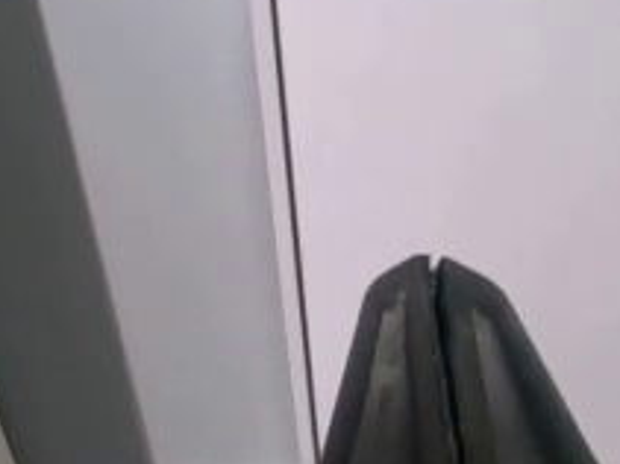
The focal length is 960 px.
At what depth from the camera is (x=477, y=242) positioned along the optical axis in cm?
60.8

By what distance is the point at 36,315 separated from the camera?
74.9 centimetres

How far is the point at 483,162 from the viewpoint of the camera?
0.58m

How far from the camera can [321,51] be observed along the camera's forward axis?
0.54 metres

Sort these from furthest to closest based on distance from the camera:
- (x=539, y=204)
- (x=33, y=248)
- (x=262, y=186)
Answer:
(x=262, y=186) → (x=33, y=248) → (x=539, y=204)

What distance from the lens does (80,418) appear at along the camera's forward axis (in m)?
0.85

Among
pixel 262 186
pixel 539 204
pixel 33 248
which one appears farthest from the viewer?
pixel 262 186

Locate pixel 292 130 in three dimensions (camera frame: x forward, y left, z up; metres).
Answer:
(0.559, 0.011, 0.055)

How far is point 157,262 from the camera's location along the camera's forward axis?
98.5cm

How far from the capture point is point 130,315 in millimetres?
1022

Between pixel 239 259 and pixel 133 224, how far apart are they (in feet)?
0.36

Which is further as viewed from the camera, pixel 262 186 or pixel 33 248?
pixel 262 186

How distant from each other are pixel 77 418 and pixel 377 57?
461 millimetres

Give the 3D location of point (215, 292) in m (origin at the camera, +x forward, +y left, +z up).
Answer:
(1.009, 0.098, -0.064)

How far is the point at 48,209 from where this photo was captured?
2.632ft

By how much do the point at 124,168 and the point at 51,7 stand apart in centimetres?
15.7

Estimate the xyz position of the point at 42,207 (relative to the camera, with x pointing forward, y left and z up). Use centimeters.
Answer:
(79.3, 21.3, 1.8)

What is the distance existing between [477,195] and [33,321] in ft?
1.16

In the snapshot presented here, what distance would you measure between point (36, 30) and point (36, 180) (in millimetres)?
127

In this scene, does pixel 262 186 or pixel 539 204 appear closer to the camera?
pixel 539 204

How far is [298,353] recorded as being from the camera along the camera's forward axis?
2.145 feet

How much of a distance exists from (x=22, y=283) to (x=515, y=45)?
395 mm
